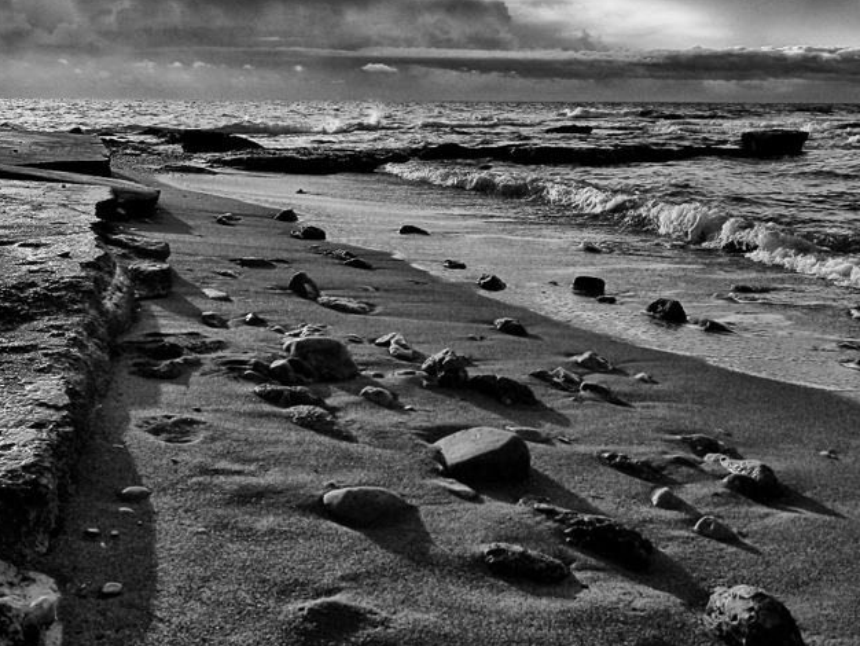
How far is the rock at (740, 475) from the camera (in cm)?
297.5
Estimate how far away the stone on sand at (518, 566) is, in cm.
224.0
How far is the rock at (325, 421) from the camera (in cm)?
312.3
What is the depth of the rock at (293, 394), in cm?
331.8
